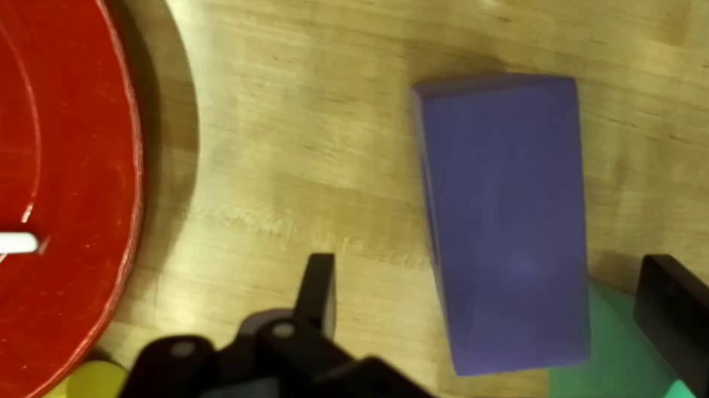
Input: From point <81, 236>, how far is point <667, 145> (cm)?
Output: 22.0 centimetres
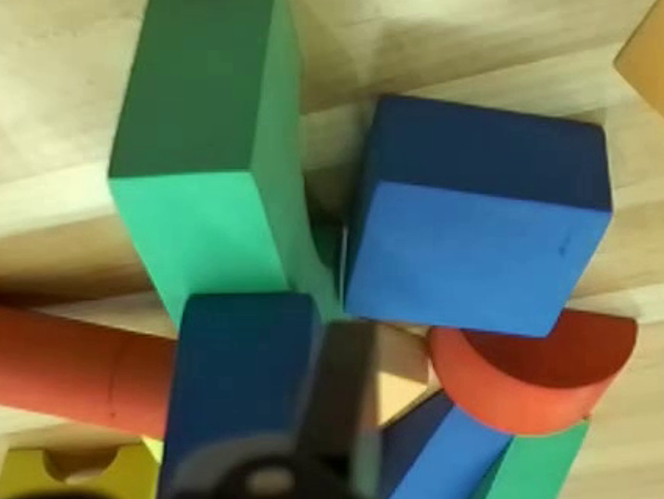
Input: From point <244, 140>, how far is point <246, 149> (cm)?
Output: 0.3 centimetres
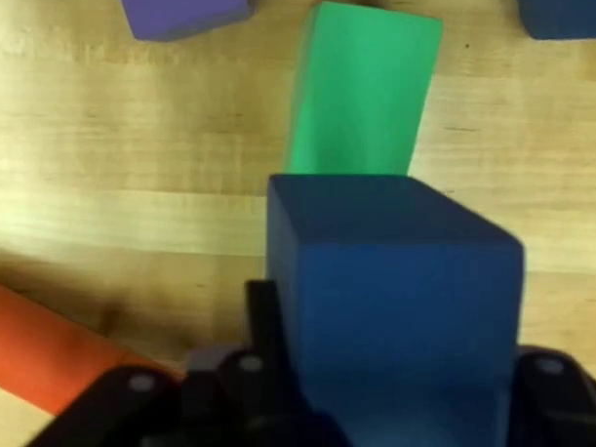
Input: From point <100, 199>, how far is point <148, 9> (cm)?
Output: 11.1 centimetres
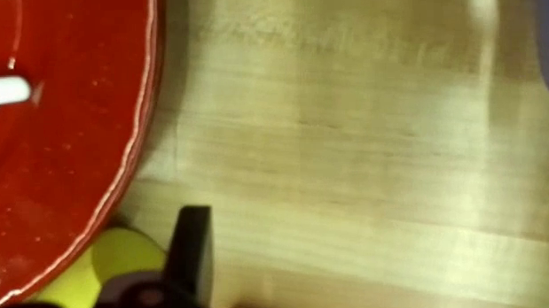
Input: From point <317, 107>, how far is point <23, 226> (cm)?
Output: 10.1 centimetres
